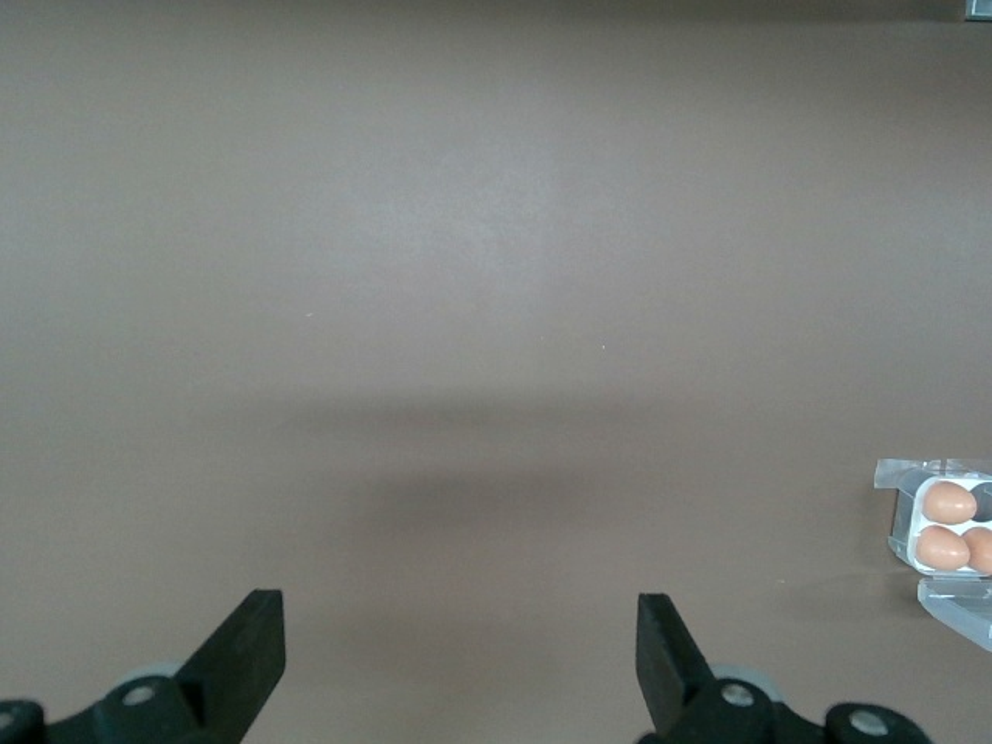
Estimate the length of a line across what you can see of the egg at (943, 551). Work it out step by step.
True size: about 3.9 cm
Endpoints: (943, 527), (943, 569)
Size in pixels = 569 - 527 = 42 px
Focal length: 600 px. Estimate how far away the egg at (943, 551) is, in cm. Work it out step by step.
Depth = focal length * true size / size in pixels = 600 * 3.9 / 42 = 55.7 cm
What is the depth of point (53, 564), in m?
0.569
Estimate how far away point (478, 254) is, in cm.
55.3
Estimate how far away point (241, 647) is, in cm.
12.6
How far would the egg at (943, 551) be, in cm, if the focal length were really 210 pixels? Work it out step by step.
Depth = focal length * true size / size in pixels = 210 * 3.9 / 42 = 19.5 cm
